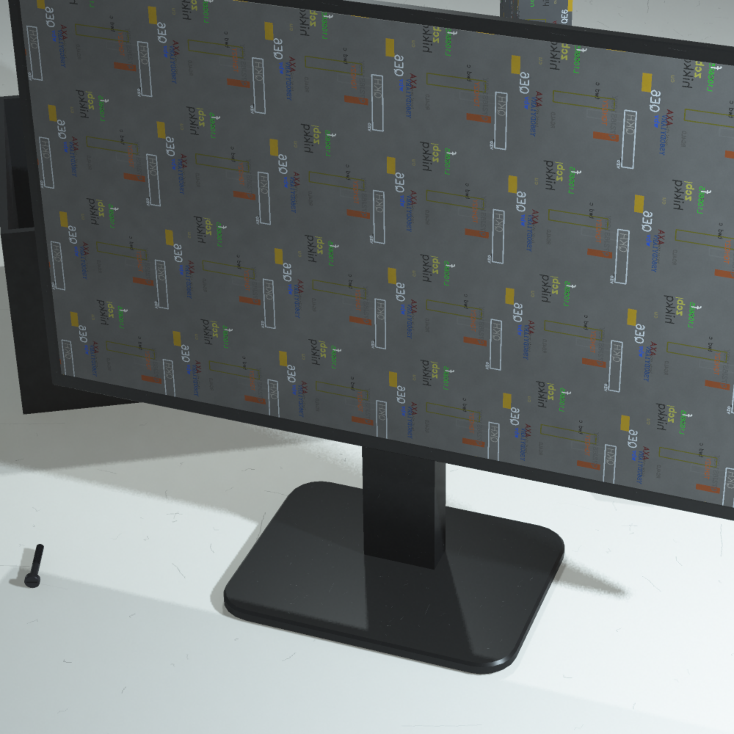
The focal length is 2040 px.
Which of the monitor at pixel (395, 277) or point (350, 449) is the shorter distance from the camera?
the monitor at pixel (395, 277)
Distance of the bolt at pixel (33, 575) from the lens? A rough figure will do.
approximately 1.5 meters
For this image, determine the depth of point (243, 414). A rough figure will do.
approximately 1.5 meters
